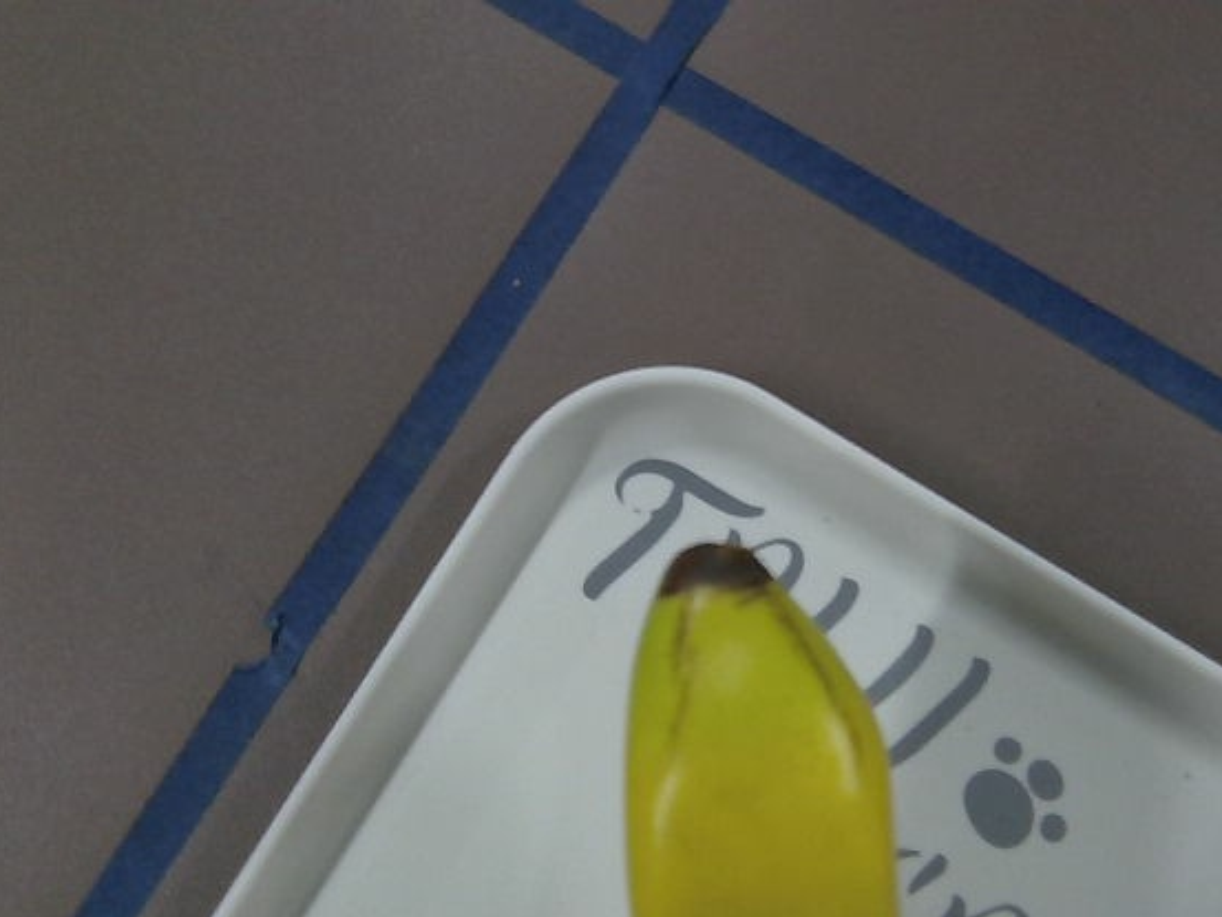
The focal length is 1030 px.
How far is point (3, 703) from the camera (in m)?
0.19
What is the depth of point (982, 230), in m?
0.20
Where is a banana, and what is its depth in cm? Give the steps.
Position in the image: (763, 838)
Endpoints: (627, 813), (889, 797)
Apparent size = sqrt((889 - 627)^2 + (813 - 797)^2) = 262 px
Real size ≈ 3.5 cm
Depth = focal length * real size / apparent size = 1030 * 3.5 / 262 = 13.8 cm
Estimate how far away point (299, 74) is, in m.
0.20
